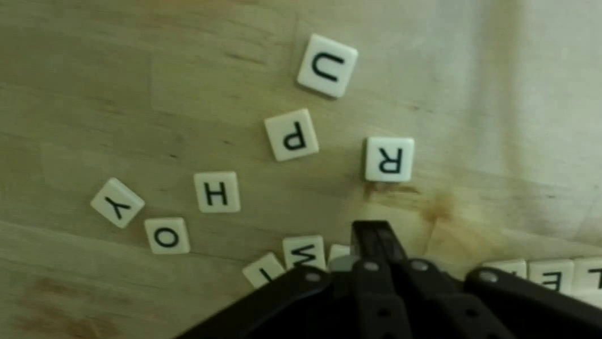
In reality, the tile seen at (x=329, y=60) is 1.9 centimetres wide.
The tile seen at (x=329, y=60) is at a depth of 15.7 centimetres.
